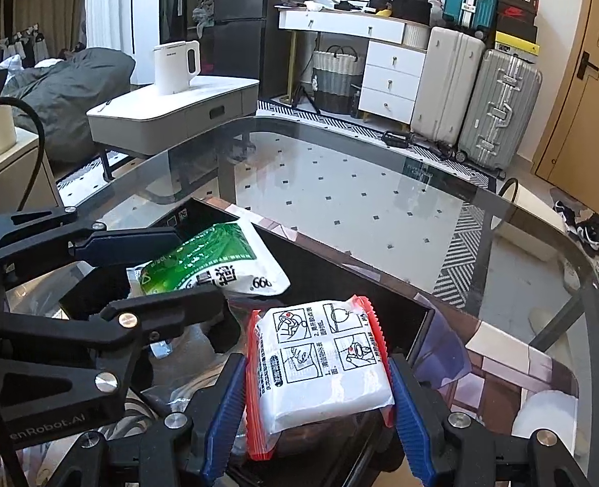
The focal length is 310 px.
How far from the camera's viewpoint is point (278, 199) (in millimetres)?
370

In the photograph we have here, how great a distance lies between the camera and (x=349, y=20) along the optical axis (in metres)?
1.506

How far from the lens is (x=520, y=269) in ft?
1.015

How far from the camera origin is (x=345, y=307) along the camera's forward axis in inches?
4.86

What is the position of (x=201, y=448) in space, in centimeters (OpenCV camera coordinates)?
(-2.6, 5.2, 6.4)

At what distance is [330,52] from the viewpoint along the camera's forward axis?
1.909 m

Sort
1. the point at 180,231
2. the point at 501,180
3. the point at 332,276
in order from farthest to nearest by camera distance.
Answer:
the point at 501,180, the point at 180,231, the point at 332,276

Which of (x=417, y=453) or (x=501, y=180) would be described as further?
(x=501, y=180)

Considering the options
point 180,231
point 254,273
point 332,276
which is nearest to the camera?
point 254,273

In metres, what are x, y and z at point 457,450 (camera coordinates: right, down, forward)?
(0.040, 0.051, 0.058)

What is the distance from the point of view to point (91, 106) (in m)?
1.292

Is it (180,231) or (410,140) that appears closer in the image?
(180,231)

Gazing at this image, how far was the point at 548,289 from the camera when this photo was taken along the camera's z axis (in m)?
0.284

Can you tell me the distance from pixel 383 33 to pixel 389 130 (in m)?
0.636

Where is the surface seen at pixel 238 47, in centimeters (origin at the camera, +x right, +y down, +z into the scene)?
(-46.7, -147.1, 194.0)

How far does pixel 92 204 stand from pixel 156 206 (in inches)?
4.25

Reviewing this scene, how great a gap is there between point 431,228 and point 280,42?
214.8 centimetres

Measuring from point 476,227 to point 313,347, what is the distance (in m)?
0.356

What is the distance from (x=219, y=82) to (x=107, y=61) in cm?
90.5

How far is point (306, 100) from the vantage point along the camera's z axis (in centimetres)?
224.2

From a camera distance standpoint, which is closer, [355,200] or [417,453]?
[417,453]

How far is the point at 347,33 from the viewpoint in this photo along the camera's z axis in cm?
156.5

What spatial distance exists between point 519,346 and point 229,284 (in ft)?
0.829
